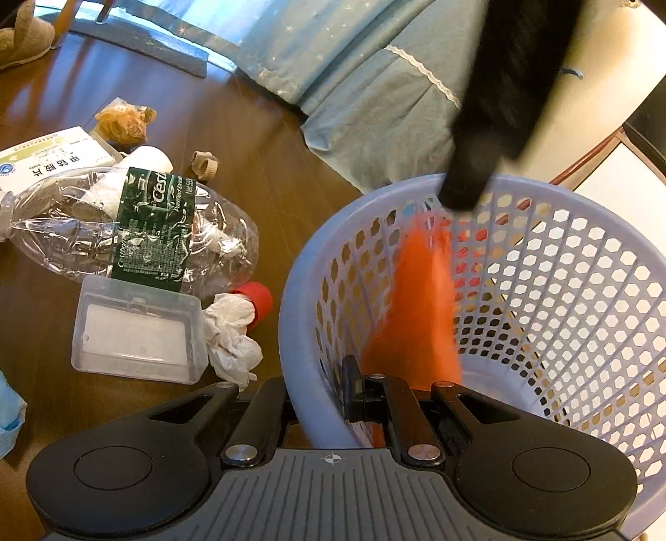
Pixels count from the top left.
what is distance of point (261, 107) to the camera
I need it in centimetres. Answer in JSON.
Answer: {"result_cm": 71.3}
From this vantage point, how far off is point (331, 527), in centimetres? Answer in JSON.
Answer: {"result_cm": 4.0}
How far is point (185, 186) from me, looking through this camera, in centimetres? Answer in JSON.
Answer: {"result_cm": 20.0}
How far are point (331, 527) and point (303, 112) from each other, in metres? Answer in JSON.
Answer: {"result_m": 1.003}
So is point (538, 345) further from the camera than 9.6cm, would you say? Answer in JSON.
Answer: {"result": true}
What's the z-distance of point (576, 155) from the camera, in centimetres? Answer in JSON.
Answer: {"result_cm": 64.6}
